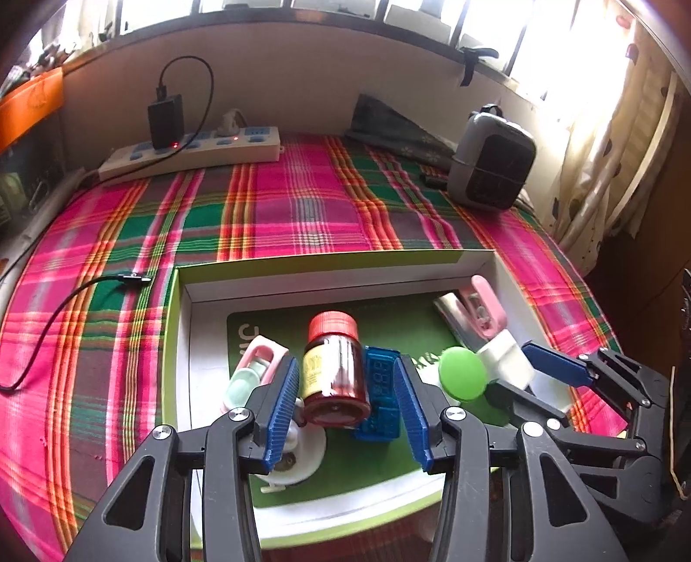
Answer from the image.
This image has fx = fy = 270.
<question>Quick sanity check: the surface at (389, 480) more than 6.7 cm out from the camera? (yes/no)</question>
<answer>yes</answer>
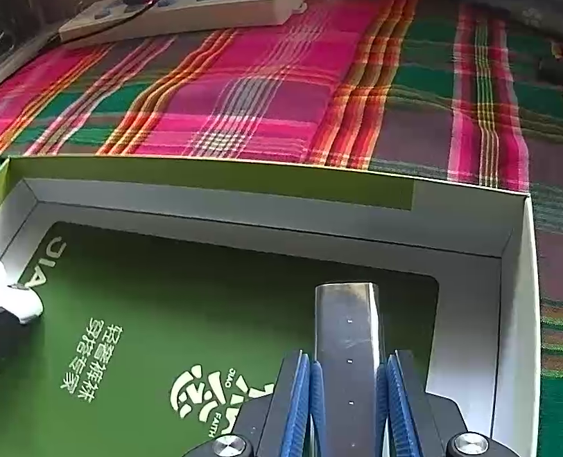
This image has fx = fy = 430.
<question>Quick sanity check: the surface at (42, 247) more than 30 cm out from the camera? (yes/no)</question>
<answer>no</answer>
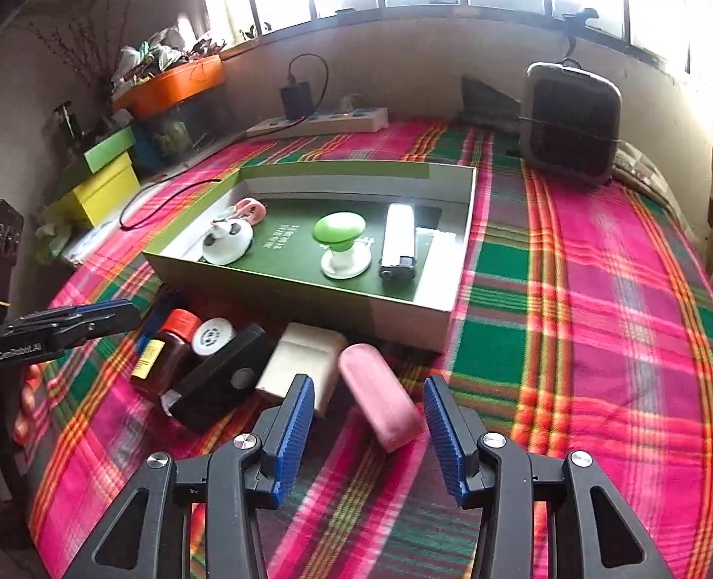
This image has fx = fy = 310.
<question>Quick sanity check: the surface at (537, 100) more than 15 cm out from the camera? (yes/no)</question>
<answer>yes</answer>
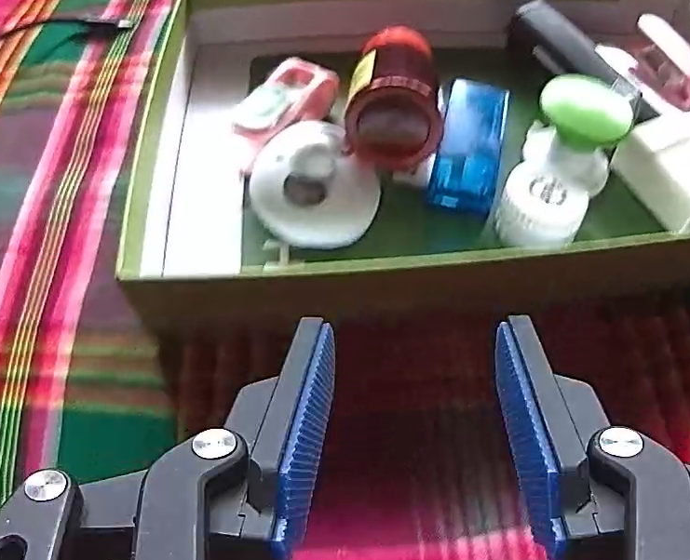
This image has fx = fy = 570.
<question>Quick sanity check: the surface at (30, 155) more than 10 cm out from the camera? (yes/no)</question>
<answer>yes</answer>
